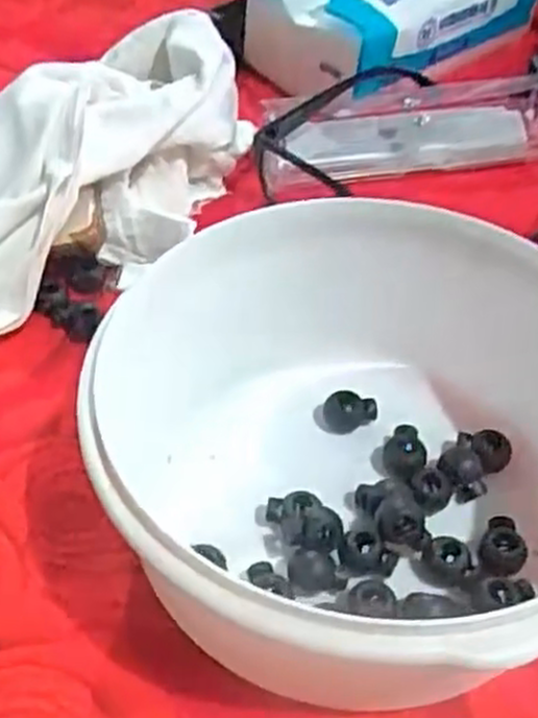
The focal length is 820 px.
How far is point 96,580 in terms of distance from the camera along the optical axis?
27.3 cm

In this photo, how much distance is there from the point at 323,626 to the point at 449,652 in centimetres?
2.9

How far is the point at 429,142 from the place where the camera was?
1.448ft

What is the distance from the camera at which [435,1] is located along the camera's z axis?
46.6cm

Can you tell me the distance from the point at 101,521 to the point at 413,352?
5.45 inches

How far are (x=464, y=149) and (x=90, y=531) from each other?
28.1 centimetres

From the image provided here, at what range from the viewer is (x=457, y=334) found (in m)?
0.320

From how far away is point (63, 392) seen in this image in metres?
0.329

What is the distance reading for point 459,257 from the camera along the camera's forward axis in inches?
11.74

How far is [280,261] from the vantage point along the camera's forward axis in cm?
30.6

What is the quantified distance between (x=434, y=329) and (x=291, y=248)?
0.065 m

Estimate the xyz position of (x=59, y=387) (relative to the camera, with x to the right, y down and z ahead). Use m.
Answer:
(-0.085, 0.012, 0.331)

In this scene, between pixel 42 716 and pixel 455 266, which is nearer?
pixel 42 716

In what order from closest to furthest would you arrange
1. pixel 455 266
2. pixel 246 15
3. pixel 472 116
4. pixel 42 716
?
pixel 42 716 → pixel 455 266 → pixel 472 116 → pixel 246 15

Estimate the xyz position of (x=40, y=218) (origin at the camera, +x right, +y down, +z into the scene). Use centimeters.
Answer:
(-9.8, -5.9, 35.0)

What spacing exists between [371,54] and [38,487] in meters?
0.290

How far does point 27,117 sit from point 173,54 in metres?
0.093

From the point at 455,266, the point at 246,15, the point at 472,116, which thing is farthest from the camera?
the point at 246,15

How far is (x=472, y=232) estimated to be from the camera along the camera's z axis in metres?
0.288

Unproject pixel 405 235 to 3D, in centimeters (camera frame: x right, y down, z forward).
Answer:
(4.7, -4.3, 29.8)

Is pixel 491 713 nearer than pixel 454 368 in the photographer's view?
Yes

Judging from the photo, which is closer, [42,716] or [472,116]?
[42,716]

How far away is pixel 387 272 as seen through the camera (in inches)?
12.28
